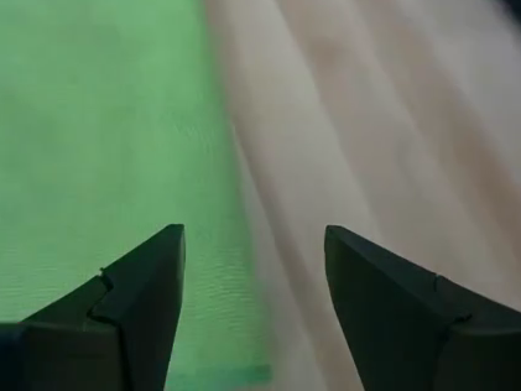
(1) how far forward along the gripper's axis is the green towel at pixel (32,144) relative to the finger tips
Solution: 2.3 inches ahead.
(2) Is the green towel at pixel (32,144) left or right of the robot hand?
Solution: From what I can see, left.
